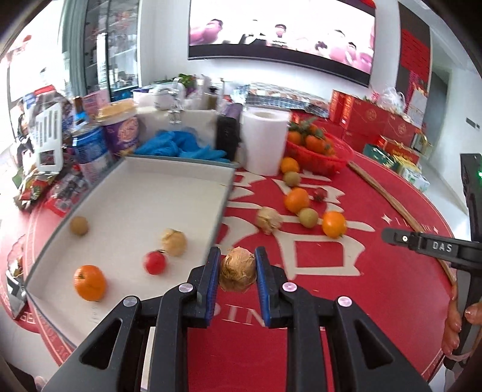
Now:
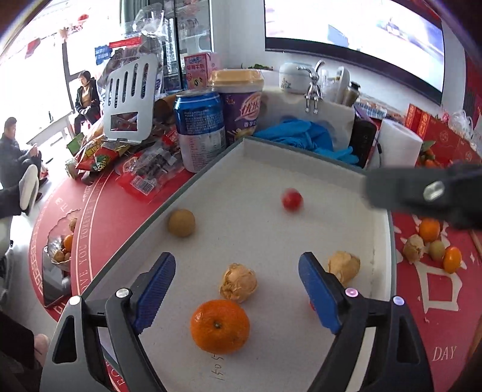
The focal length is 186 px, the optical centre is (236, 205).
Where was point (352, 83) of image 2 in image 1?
[212, 89]
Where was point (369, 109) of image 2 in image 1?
[290, 102]
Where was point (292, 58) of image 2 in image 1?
[213, 63]
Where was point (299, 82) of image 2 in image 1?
[165, 100]
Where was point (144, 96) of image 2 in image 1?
[56, 137]
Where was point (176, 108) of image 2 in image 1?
[74, 145]
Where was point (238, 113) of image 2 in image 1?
[117, 138]
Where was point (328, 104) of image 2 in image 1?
[190, 113]
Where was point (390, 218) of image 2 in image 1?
[226, 196]
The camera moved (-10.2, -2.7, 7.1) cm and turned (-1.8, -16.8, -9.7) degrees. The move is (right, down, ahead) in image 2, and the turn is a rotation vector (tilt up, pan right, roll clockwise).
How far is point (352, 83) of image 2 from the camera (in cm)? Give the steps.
Same point in image 1: (212, 89)
Lens distortion: too large to triangulate
Depth by eye ≈ 18.7 cm
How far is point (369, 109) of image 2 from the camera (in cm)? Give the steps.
Same point in image 1: (290, 102)
Lens distortion: too large to triangulate
Depth by eye ≈ 104.8 cm
